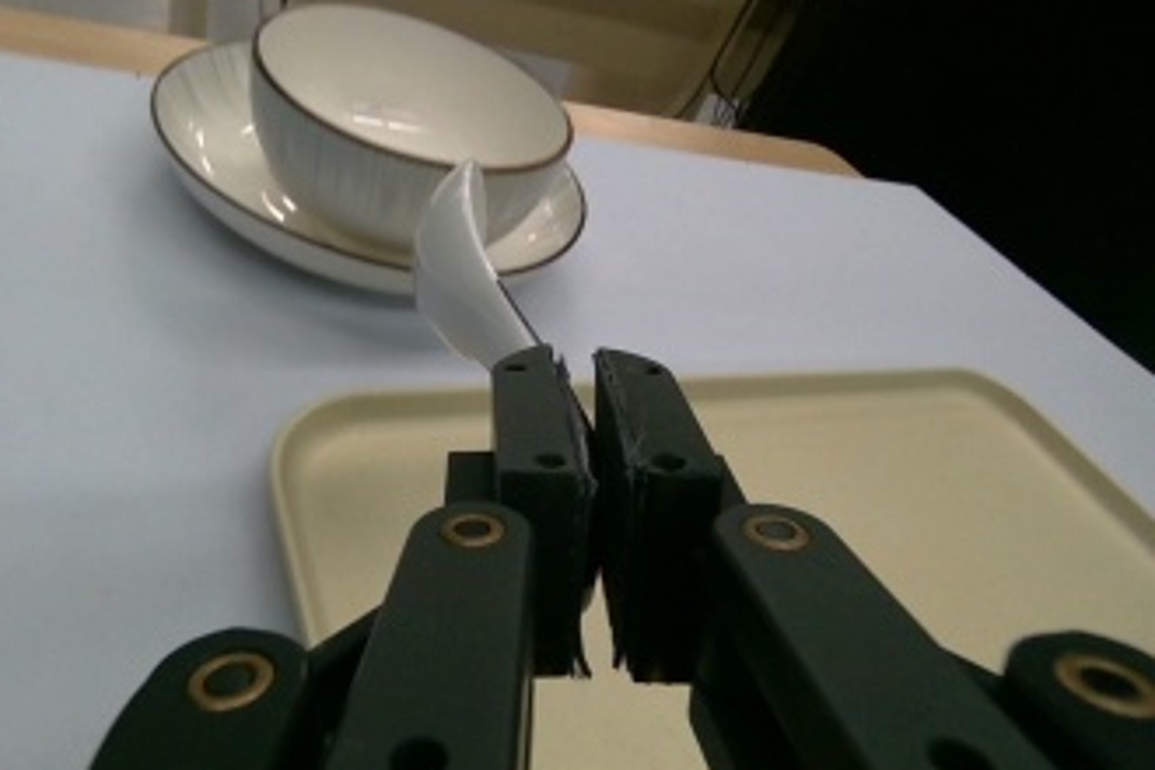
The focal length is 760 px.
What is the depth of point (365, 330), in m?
0.28
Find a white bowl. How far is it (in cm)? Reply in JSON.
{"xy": [390, 99], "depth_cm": 31.1}
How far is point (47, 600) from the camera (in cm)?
17.4
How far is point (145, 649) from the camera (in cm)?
17.3
